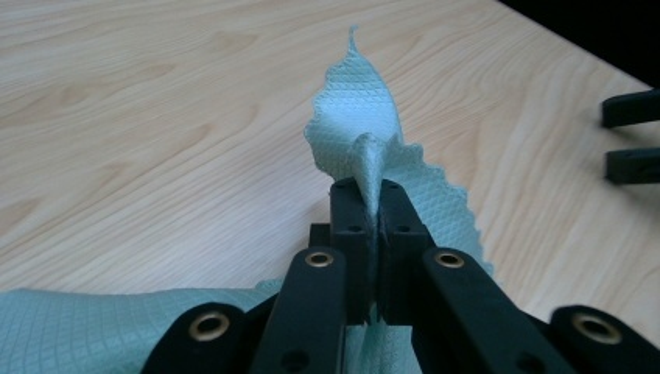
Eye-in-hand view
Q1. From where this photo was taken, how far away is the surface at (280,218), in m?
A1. I'd say 0.164 m.

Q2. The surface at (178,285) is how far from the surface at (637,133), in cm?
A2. Roughly 35.6 cm in a straight line.

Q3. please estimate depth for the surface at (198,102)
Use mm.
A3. Close to 200 mm.

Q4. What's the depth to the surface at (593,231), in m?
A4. The camera is 0.201 m from the surface at (593,231).

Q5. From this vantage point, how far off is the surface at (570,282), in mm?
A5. About 176 mm from the camera.

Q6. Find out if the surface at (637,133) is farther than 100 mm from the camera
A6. Yep

